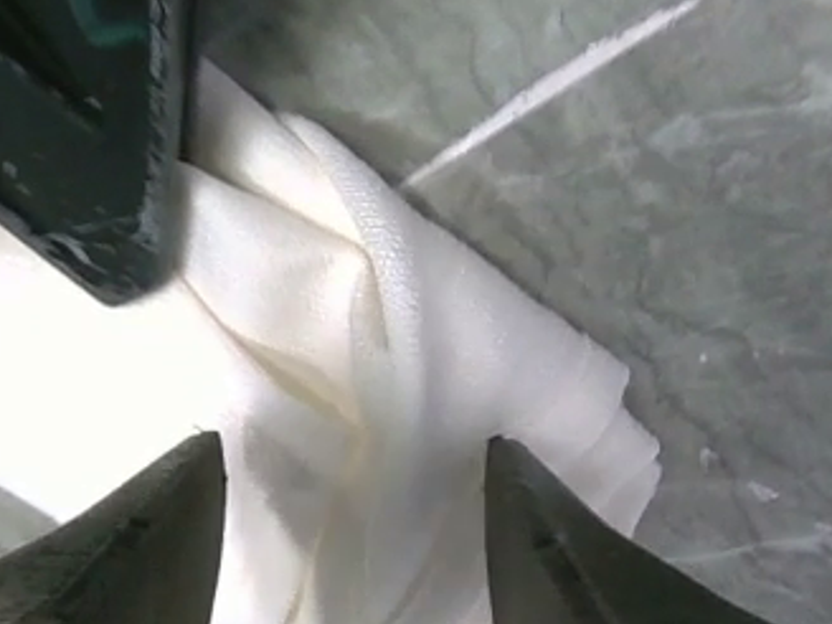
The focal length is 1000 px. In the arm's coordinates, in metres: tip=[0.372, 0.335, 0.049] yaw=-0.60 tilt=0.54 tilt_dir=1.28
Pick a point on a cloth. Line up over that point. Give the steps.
Cloth: at (351, 346)
Spot straight below the gripper: (369, 417)
Offset right in the image ≈ -0.004 m
Offset up in the image ≈ 0.011 m
Image right, in the arm's axes = (cos(yaw), sin(yaw)) = (cos(-0.60), sin(-0.60)) = (0.825, -0.565)
Image up, in the arm's axes = (-sin(yaw), cos(yaw)) = (0.565, 0.825)
Move = offset right × image right + offset up × image up = -0.004 × (0.825, -0.565) + 0.011 × (0.565, 0.825) = (0.003, 0.011) m
New position = tip + move = (0.372, 0.335) + (0.003, 0.011) = (0.375, 0.346) m
Distance to move = √(0.003² + 0.011²) = 0.011 m
Lined up to begin with (within 0.02 m)? 0.011 < 0.02, so yes
